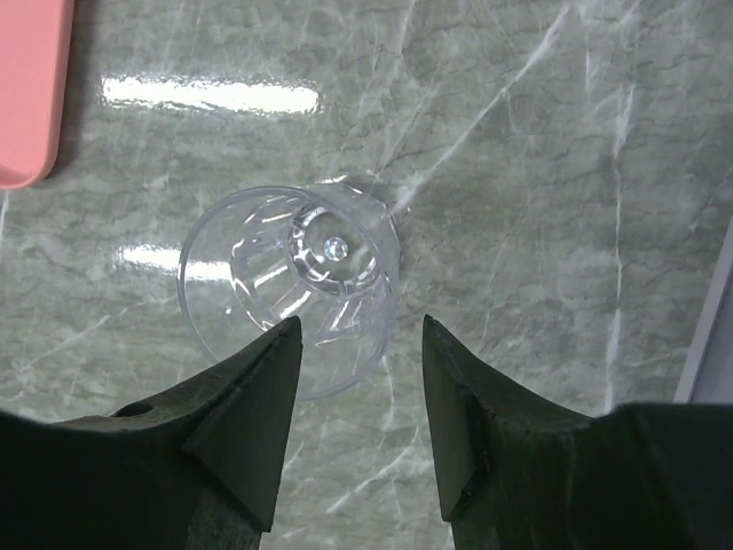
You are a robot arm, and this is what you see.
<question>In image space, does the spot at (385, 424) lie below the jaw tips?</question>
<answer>yes</answer>
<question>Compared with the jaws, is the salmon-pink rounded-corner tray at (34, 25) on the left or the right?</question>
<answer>left</answer>
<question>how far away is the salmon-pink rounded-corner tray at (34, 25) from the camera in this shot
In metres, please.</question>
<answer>0.236</answer>
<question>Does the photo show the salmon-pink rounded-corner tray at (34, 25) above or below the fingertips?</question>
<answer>above</answer>
